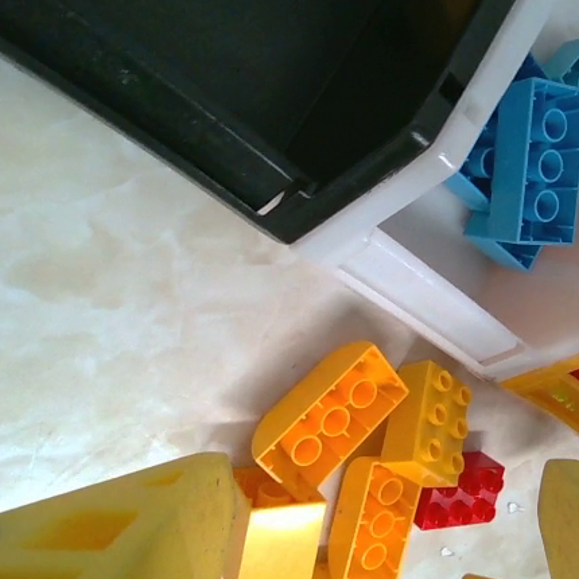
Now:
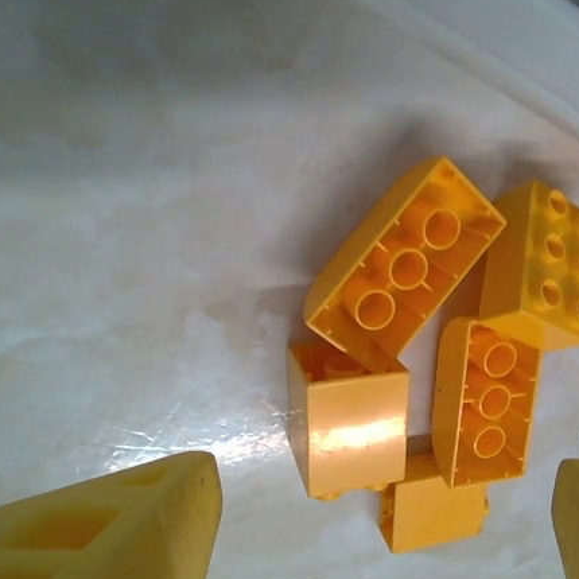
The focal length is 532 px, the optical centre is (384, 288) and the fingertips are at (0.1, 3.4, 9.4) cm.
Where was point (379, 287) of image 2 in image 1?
[312, 434]
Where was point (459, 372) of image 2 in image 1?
[360, 499]
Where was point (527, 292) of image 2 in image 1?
[418, 447]
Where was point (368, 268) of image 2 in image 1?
[307, 420]
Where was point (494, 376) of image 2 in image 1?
[384, 504]
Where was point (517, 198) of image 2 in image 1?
[417, 373]
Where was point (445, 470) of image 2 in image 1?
out of view
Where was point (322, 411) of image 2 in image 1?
[258, 530]
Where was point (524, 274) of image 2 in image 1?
[418, 432]
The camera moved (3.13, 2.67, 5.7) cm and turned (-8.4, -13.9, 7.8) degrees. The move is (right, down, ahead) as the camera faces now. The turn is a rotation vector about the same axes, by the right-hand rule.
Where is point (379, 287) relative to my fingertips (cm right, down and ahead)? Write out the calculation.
In image 1: (312, 434)
Lens distortion: small
Corrected for the turn = (312, 434) rotated by (8.4, 13.9, -7.8) degrees = (456, 352)
Disparity in x = 456 - 379 = 77 px
Pixels from centre = 456 - 384 = 72 px
Depth = (focal length · move right - pixels from centre · move ahead) / disparity = (532 · 3.13 - 72 · 5.7) / 77 = (1665.16 - 410.4) / 77 = 1254.76 / 77 = 16.3 cm
Right of the camera = (x - centre x) · depth / focal length = (379 - 384) · 16.3 / 532 = -0.2 cm
Down from the camera = (y - centre y) · depth / focal length = (287 - 288) · 16.3 / 532 = 0.0 cm
Offset = (right, down, depth) - fingertips = (-0.2, 0.0, 16.3) - (0.1, 3.4, 9.4) = (-0.3, -3.4, 6.9) cm
Would closing now pinch that exact spot? no
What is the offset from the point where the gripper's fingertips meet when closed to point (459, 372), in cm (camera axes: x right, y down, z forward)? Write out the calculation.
In image 1: (360, 499)
Lens distortion: small
Corrected for the turn = (360, 499) rotated by (8.4, 13.9, -7.8) degrees = (512, 409)
Disparity in x = 512 - 459 = 53 px
Pixels from centre = 512 - 384 = 128 px
Depth = (focal length · move right - pixels from centre · move ahead) / disparity = (532 · 3.13 - 128 · 5.7) / 53 = (1665.16 - 729.6) / 53 = 935.56 / 53 = 17.7 cm
Right of the camera = (x - centre x) · depth / focal length = (459 - 384) · 17.7 / 532 = 2.5 cm
Down from the camera = (y - centre y) · depth / focal length = (372 - 288) · 17.7 / 532 = 2.8 cm
Offset = (right, down, depth) - fingertips = (2.5, 2.8, 17.7) - (0.1, 3.4, 9.4) = (2.4, -0.6, 8.3) cm
Would closing now pinch that exact spot? no
